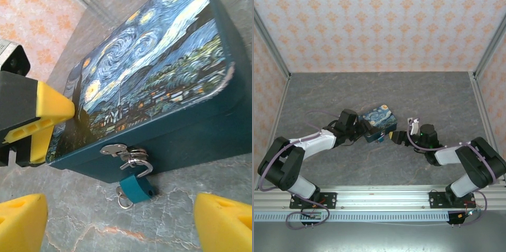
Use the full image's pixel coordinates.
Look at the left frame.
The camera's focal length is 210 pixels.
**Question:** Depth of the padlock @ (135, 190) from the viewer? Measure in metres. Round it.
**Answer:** 0.17 m

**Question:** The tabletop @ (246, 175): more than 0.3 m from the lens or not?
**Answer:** No

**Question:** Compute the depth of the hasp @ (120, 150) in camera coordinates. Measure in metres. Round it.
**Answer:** 0.14 m

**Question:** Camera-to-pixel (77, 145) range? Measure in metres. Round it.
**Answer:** 0.16 m

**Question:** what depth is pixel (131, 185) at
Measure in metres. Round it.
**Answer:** 0.18 m

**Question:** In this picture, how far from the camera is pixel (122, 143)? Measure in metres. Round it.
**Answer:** 0.14 m

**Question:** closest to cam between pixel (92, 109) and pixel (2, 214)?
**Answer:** Pixel (2, 214)

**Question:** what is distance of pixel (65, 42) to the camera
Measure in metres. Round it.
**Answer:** 0.72 m

